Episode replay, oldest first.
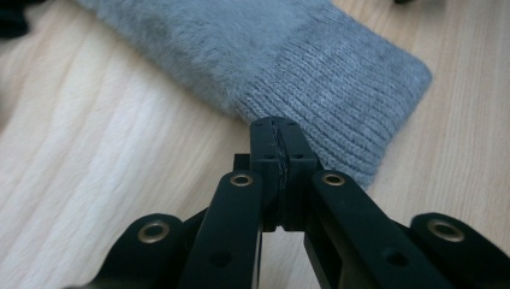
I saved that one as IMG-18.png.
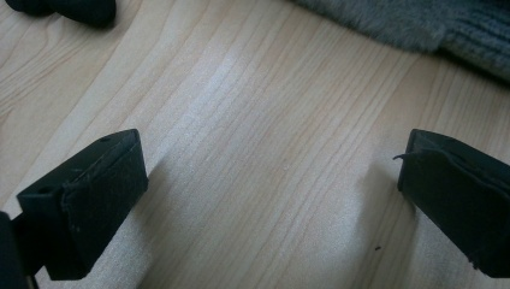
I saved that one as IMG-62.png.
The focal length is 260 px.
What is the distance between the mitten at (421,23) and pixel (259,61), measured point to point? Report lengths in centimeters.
7.5
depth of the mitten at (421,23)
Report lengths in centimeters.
11.6
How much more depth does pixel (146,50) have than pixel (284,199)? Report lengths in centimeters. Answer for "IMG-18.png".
5.2
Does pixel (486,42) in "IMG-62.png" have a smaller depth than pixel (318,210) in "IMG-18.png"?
nope
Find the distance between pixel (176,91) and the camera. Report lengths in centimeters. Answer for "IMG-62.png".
11.0
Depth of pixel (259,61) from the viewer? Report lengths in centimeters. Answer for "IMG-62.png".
11.7
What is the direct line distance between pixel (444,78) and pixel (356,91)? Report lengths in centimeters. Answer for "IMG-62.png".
4.2
